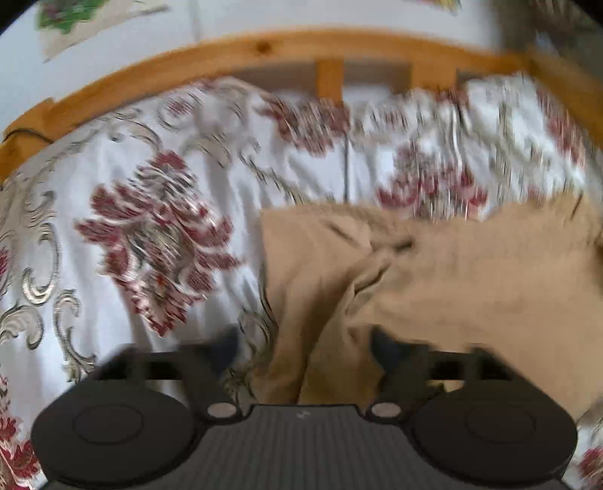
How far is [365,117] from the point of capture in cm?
39.9

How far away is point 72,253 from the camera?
0.580 ft

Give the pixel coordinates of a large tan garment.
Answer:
(452, 271)

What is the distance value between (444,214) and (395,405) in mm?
286

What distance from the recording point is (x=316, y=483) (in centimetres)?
3.8

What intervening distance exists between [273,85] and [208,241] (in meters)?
0.303

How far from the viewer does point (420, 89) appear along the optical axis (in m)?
0.433

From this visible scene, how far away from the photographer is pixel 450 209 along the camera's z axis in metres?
0.296

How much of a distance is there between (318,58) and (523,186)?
376mm

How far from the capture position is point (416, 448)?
0.148 feet

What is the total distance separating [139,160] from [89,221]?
0.092 meters

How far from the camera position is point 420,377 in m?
0.073

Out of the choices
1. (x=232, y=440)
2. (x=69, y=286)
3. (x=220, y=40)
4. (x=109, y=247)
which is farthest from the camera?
(x=220, y=40)

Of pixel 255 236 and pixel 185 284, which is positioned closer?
pixel 185 284

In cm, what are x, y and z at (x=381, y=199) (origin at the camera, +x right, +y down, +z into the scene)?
(8.7, -6.9, 30.5)

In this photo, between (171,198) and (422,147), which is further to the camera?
(422,147)

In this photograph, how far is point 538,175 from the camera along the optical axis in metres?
0.315

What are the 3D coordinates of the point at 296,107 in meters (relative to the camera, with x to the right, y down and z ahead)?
(-0.014, -0.244, 0.400)
